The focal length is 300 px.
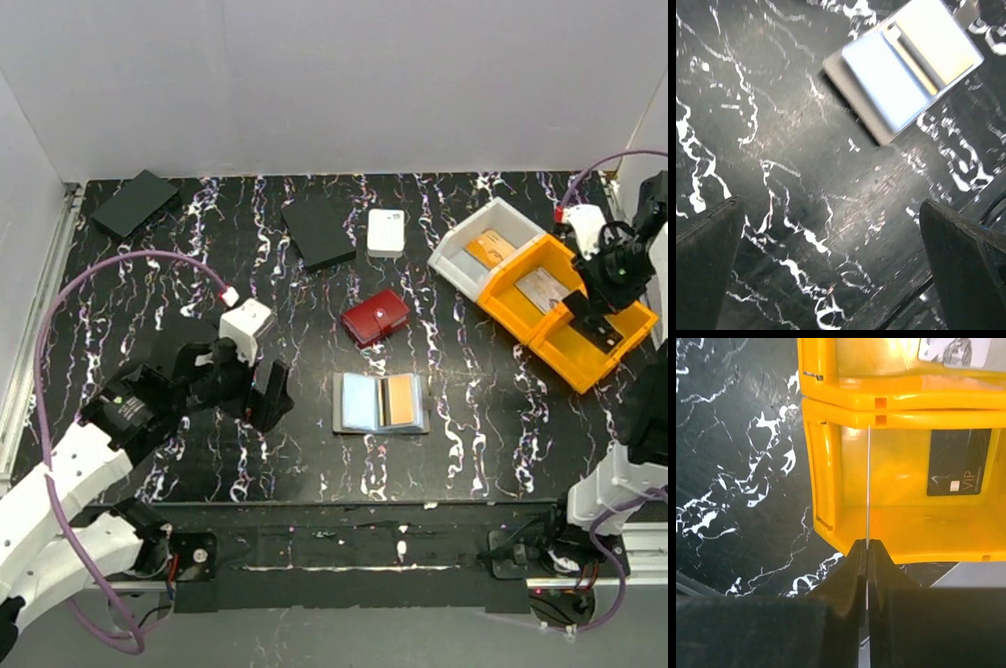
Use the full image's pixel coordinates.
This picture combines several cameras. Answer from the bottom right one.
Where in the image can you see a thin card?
(868, 476)

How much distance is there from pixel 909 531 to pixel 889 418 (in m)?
0.115

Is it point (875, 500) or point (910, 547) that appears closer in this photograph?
point (910, 547)

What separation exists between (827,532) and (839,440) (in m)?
0.081

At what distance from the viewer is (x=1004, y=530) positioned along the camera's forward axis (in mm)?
242

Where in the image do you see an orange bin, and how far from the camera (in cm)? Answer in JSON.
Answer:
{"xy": [924, 534], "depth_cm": 25.4}

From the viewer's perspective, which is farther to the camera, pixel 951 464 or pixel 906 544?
pixel 951 464

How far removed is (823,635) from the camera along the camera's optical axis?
0.034 metres

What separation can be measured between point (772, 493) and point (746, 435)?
0.059m

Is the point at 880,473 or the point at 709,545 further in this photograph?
the point at 709,545

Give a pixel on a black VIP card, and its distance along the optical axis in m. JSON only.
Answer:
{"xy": [959, 462], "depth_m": 0.268}

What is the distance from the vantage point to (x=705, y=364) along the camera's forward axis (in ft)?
0.817

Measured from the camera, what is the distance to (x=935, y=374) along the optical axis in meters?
0.232

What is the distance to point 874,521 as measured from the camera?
0.277 m

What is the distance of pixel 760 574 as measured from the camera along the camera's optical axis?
0.354m

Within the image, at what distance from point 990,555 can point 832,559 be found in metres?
0.171

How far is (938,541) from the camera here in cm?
24.4

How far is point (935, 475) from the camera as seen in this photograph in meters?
0.276

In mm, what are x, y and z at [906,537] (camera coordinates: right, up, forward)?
(57, -29, 253)

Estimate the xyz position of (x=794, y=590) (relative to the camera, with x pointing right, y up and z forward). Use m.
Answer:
(-0.055, -0.105, 0.364)
